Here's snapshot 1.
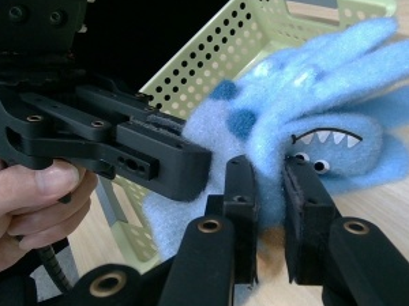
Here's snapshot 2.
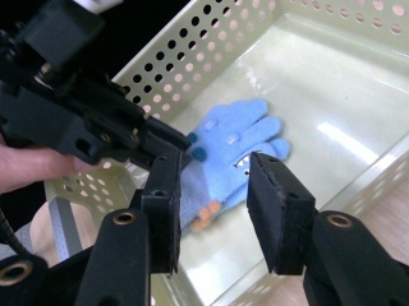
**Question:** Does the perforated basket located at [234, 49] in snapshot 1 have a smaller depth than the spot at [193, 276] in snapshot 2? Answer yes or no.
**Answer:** no

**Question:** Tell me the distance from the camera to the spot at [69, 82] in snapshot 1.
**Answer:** 0.17 meters

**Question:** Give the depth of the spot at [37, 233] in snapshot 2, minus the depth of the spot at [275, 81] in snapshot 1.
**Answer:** 0.23 meters

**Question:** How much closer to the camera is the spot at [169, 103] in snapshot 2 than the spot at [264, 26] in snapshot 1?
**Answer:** 0.10 meters

